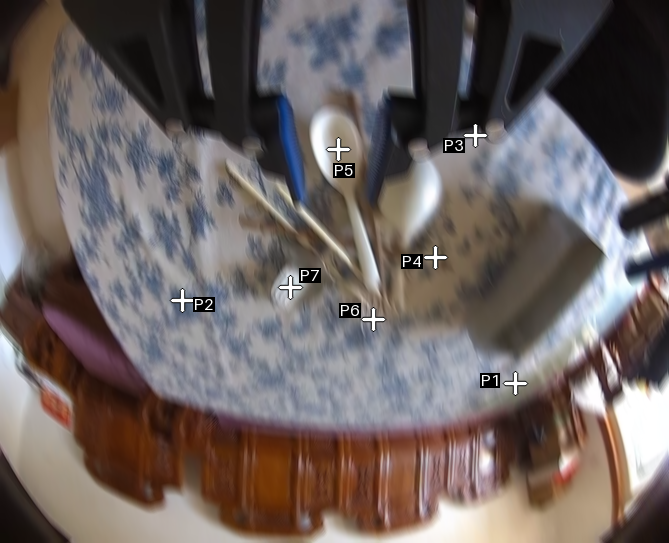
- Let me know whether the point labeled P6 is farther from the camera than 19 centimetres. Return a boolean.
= True
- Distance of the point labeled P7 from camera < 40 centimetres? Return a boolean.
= True
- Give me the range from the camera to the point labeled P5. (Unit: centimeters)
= 16.7
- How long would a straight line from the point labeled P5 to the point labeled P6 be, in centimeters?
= 20.5
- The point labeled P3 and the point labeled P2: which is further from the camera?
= point labeled P2
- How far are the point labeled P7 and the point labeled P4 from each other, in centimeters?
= 14.6
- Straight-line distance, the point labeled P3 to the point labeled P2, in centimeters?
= 35.4
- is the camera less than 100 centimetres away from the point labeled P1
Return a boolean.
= True
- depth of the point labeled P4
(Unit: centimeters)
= 24.6
